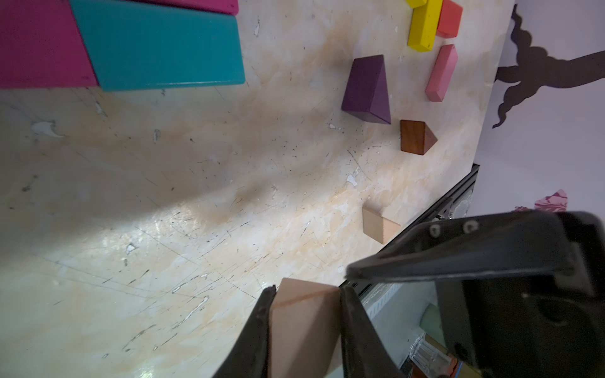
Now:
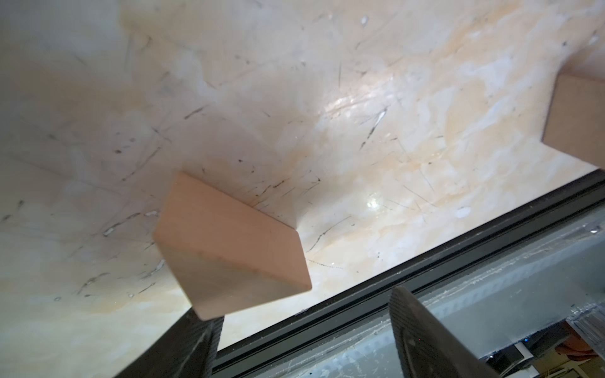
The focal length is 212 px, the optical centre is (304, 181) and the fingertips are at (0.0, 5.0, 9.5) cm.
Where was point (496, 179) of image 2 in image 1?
[351, 250]
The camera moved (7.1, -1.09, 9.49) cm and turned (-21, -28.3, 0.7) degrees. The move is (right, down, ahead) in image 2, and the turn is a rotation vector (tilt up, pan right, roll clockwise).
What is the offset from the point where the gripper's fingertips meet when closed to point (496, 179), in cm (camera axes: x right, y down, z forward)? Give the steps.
In image 1: (351, 250)
Lens distortion: small, but non-square pixels can throw off triangulation
Depth by eye: about 12.7 cm
Right of the camera = (x - centre x) * depth / focal length = (496 - 304) * 12.7 / 212 = 11.5 cm
Down from the camera = (y - centre y) * depth / focal length = (179 - 181) * 12.7 / 212 = -0.1 cm
From the fingertips = (right, down, depth) - fingertips = (11.5, -0.1, 12.7) - (0.0, 5.0, 9.5) = (11.5, -5.1, 3.2) cm
Is that point where the fingertips would close? no
